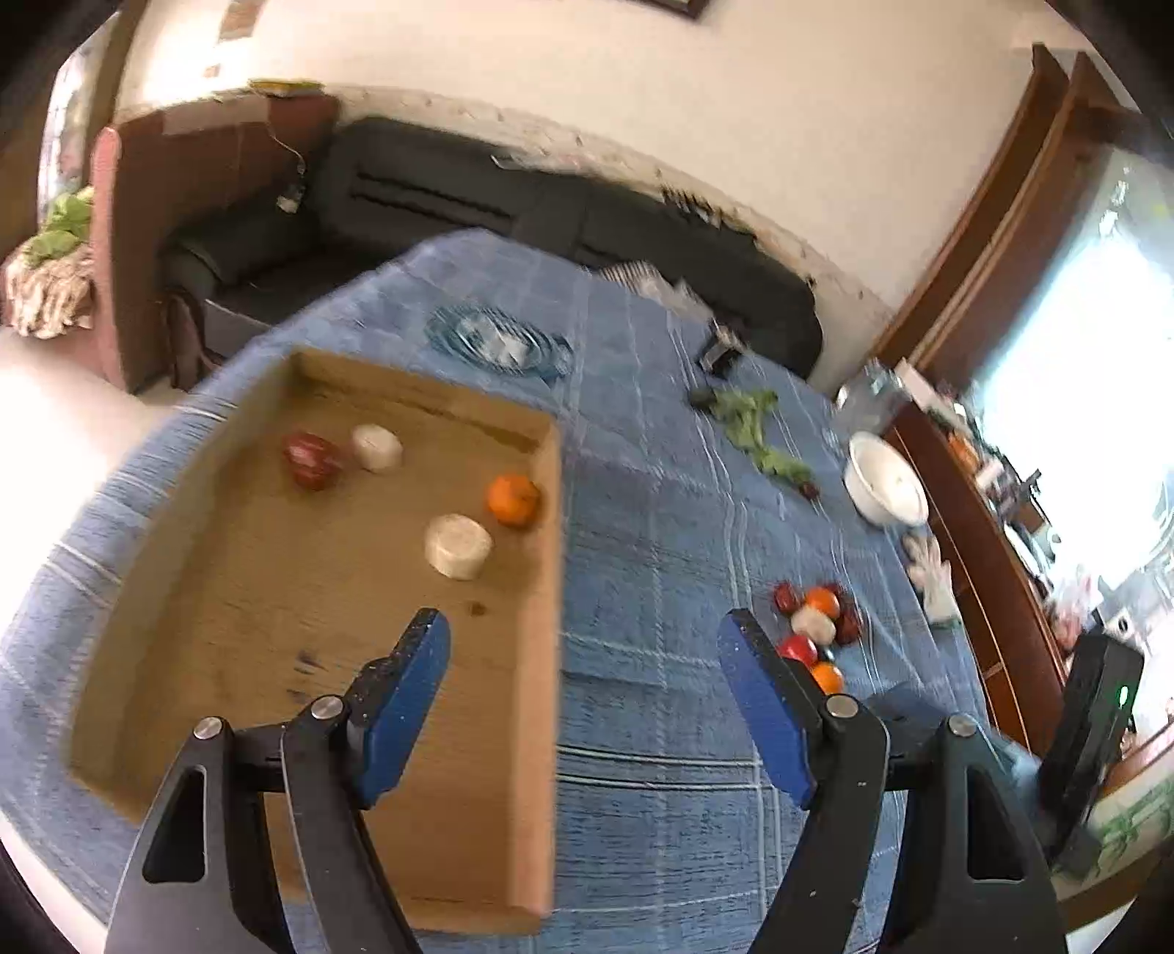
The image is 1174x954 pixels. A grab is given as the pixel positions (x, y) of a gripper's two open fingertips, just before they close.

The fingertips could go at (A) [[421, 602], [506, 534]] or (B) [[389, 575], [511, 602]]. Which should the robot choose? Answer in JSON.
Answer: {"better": "A", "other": "slips"}

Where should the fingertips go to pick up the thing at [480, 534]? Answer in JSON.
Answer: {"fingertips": [[412, 538], [498, 569]]}

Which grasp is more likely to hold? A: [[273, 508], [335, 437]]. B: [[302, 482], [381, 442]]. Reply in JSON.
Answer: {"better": "A", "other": "finger_hits_object"}

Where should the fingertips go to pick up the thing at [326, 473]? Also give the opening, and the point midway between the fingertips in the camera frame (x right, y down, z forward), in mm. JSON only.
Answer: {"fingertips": [[270, 449], [351, 495]], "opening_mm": 66, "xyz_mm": [-166, -13, 235]}

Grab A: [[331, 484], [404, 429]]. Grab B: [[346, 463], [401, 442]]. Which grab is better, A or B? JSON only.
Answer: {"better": "B", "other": "blocked"}

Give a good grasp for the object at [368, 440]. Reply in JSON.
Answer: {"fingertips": [[346, 435], [406, 473]]}

